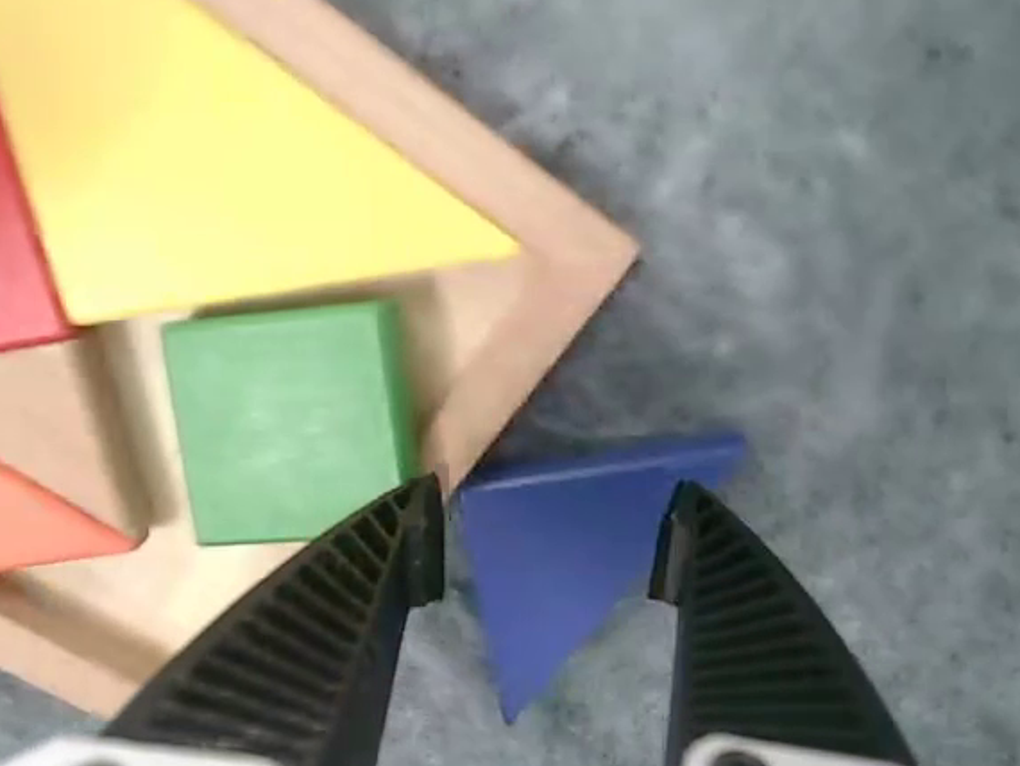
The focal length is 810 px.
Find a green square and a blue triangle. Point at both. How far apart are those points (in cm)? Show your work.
Green square: at (285, 419), depth ≈ 12.8 cm
Blue triangle: at (568, 530), depth ≈ 14.1 cm
Difference in the image plane ≈ 5.0 cm
Depth difference = 14.1 - 12.8 = 1.3 cm
Total distance = √(difference in the image plane² + depth difference²) = √(5.0² + 1.3²) = 5.2 cm
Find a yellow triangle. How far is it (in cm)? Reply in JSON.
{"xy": [206, 144], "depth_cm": 11.7}
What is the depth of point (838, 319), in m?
0.138
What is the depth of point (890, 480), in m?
0.148
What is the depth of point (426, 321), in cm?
13.4
